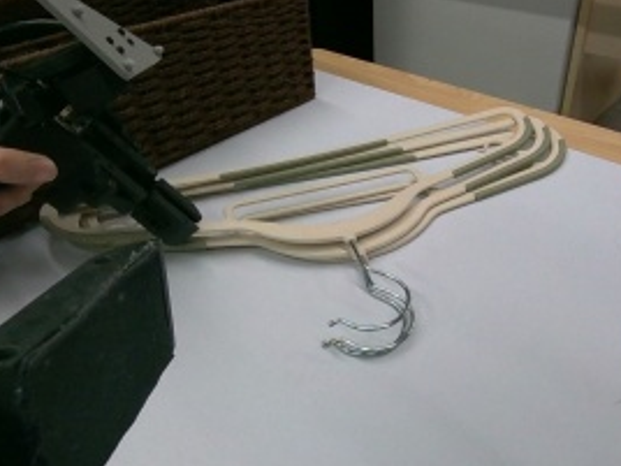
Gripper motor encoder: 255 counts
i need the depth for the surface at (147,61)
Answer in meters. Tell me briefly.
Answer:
The surface at (147,61) is at a depth of 0.308m.
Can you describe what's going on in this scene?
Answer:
A small stack of cream hangers with grayish-green sections lies on a white surface. A dark brown woven basket sits behind it, and dark gripper parts and part of a hand show at the left.
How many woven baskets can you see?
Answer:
There is one woven basket.
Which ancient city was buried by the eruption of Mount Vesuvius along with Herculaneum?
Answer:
Pompeii
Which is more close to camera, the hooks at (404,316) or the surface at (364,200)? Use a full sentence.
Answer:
The hooks at (404,316) and the surface at (364,200) differ in depth, and the closer of them is the hooks at (404,316).
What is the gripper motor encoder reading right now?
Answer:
The gripper motor encoder reads 255 counts.
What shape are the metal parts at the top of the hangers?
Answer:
They are curved into open hook shapes.
